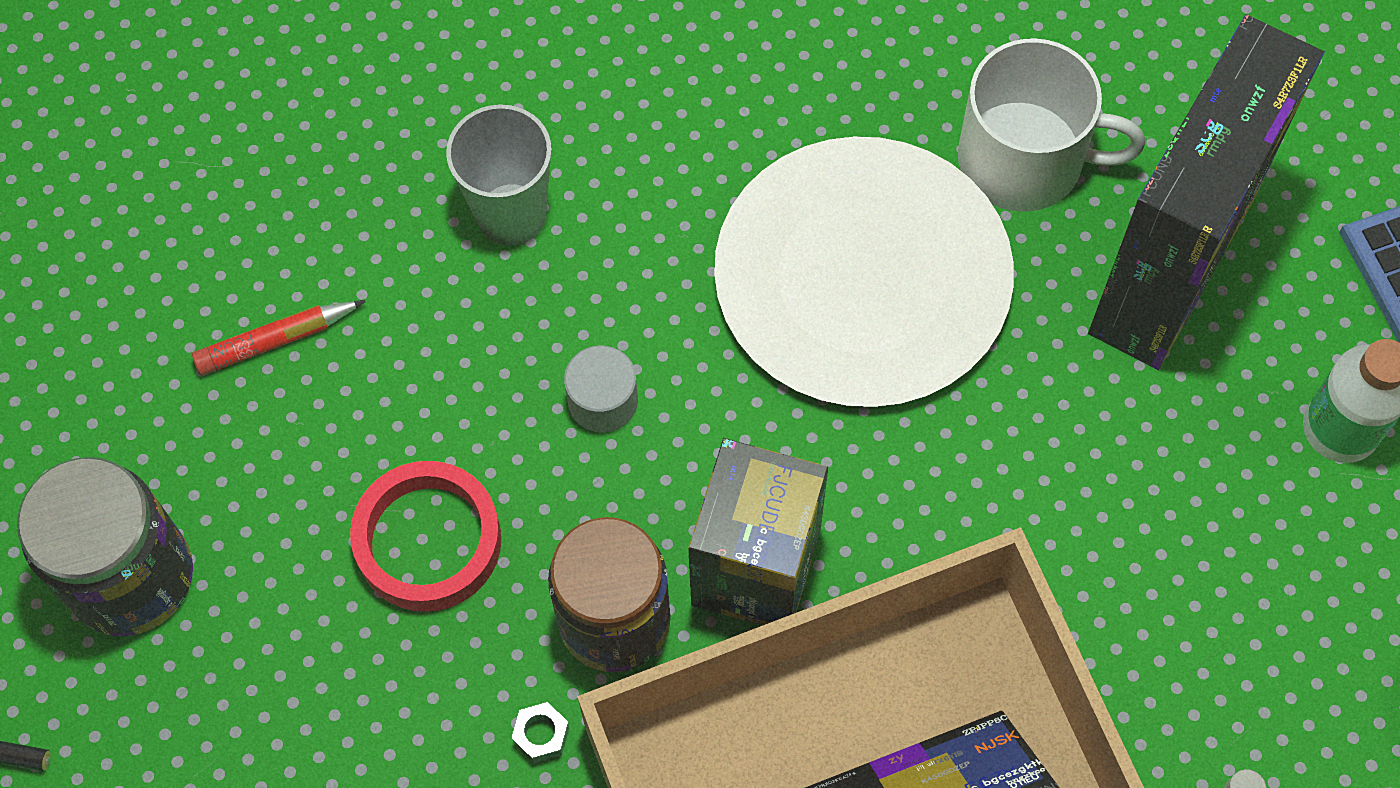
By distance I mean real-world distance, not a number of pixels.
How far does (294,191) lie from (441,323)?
152 mm

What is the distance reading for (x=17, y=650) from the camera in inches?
56.79

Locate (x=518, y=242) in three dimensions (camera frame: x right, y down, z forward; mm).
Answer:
(-129, -107, 1549)

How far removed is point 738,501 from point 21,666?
19.36 inches

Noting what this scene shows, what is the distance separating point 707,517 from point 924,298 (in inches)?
10.94

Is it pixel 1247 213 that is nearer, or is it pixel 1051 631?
pixel 1051 631

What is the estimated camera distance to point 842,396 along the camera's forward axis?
4.882 feet

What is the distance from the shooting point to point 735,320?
1.510 metres

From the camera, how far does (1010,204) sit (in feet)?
5.084

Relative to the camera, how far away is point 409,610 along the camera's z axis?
57.08 inches

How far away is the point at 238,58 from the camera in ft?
5.292

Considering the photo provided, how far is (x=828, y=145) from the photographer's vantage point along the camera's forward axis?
5.123ft

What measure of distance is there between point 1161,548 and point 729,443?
0.314 metres

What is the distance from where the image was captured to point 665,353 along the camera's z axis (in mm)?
1519

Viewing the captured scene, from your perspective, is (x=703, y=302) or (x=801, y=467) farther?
(x=703, y=302)

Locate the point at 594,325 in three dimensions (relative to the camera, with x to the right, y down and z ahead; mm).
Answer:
(-74, -48, 1527)

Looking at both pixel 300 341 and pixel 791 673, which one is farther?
pixel 300 341
